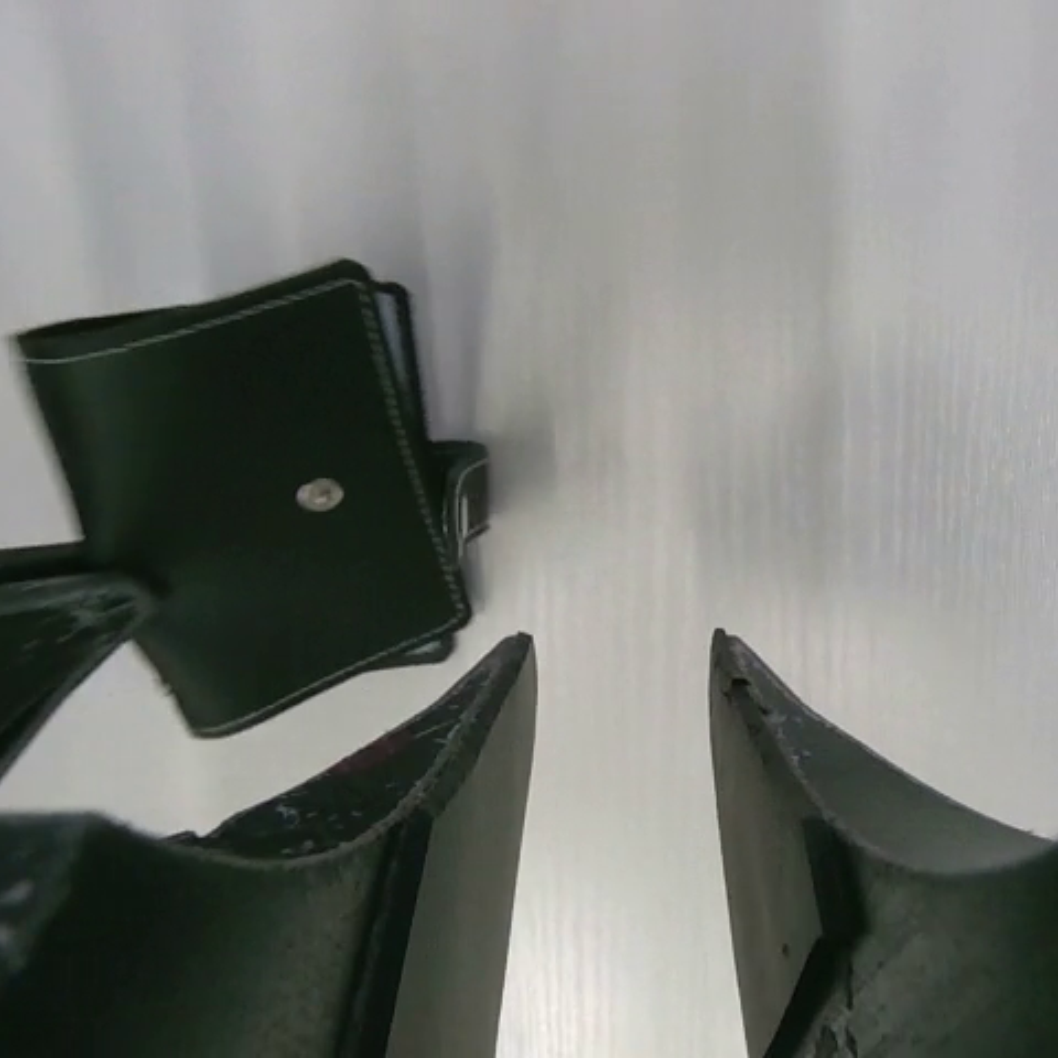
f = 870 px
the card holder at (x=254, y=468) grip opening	75 mm
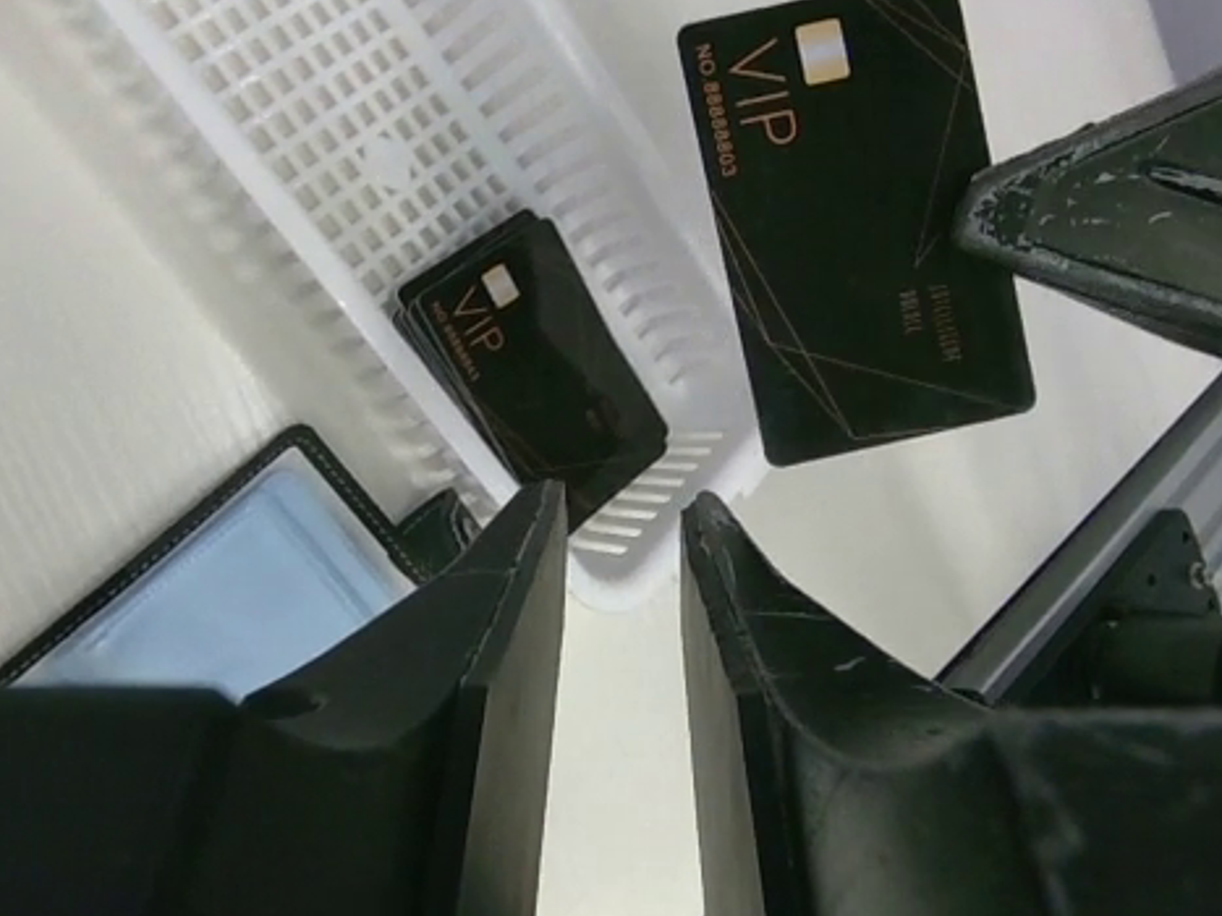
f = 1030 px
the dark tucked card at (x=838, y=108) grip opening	45 mm
